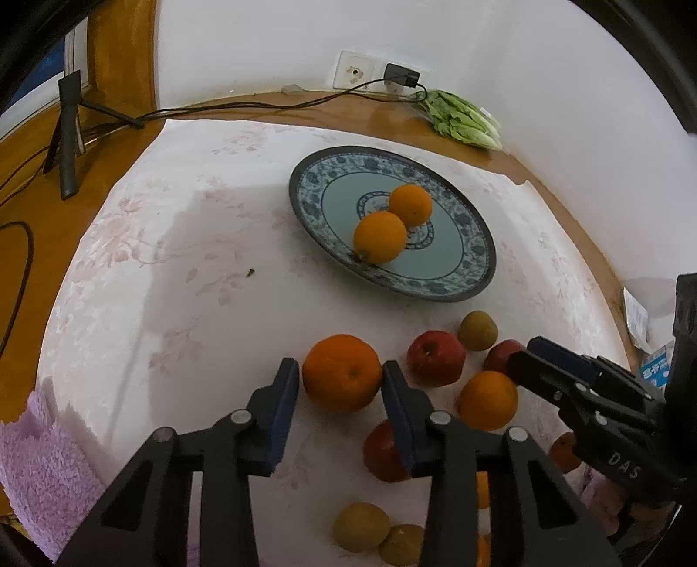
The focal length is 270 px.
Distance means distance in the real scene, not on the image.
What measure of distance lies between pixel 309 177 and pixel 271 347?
0.454ft

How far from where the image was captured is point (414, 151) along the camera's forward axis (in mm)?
316

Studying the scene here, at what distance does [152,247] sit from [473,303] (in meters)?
0.232

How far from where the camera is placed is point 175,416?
3.97 inches

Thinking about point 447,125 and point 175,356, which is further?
point 447,125

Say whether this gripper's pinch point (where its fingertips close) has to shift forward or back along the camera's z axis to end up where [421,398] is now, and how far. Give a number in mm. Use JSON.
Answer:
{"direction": "back", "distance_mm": 42}

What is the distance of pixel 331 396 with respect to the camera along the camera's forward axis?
4.09 inches

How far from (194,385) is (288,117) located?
13.63 inches

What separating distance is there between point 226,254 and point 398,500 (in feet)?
0.562

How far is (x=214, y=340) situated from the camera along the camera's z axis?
12.6cm

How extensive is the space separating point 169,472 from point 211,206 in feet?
0.573

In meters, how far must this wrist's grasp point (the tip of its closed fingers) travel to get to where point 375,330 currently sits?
0.035

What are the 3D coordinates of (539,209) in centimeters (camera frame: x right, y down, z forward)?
(34.3, -15.0, 33.6)

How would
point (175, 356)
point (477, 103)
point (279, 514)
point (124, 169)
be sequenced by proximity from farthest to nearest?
1. point (477, 103)
2. point (124, 169)
3. point (175, 356)
4. point (279, 514)

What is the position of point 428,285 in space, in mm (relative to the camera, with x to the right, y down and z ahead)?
(62, -9, 171)

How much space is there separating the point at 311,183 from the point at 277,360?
0.139 m

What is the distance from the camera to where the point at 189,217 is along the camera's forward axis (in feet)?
0.536

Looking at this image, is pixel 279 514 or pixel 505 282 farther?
pixel 505 282

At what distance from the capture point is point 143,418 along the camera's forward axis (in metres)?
0.095

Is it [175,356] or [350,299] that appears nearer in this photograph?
[175,356]

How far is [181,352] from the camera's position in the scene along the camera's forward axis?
0.118 m

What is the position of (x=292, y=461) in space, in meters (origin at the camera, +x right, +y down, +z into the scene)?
(-0.021, 0.075, 0.105)

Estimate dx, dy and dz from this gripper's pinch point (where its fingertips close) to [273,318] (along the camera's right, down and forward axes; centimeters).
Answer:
(-3.4, -2.4, 1.0)

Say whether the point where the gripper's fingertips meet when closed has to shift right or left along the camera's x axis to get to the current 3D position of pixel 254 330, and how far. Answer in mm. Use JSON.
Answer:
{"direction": "left", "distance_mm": 43}

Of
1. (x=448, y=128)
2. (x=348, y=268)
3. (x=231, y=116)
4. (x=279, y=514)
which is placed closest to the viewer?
(x=279, y=514)

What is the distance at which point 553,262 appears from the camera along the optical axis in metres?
0.260

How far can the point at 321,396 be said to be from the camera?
106 mm
